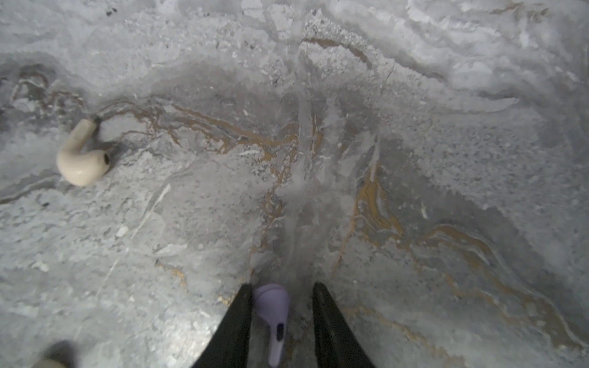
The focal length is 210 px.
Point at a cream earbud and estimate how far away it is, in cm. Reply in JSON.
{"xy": [82, 167], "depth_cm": 9.3}
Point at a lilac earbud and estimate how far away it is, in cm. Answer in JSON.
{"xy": [271, 295], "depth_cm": 9.5}
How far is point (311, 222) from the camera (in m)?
0.103
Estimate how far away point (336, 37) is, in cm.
11.3
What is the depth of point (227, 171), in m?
0.105
